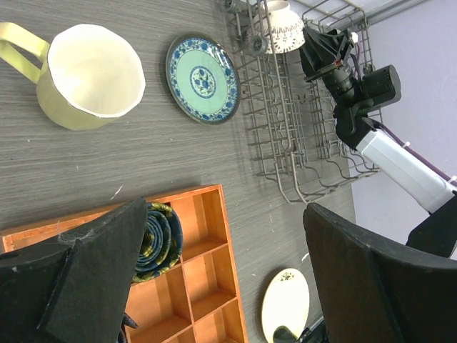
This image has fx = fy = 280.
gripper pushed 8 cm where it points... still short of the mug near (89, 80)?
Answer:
yes
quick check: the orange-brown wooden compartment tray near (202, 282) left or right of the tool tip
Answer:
Should be left.
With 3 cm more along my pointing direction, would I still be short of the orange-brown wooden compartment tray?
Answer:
yes
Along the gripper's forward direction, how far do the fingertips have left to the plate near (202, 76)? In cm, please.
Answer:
Roughly 33.6 cm.
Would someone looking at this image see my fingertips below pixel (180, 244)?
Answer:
No.
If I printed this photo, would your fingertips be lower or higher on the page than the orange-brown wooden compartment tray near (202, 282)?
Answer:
In the photo, the fingertips appear higher than the orange-brown wooden compartment tray near (202, 282).
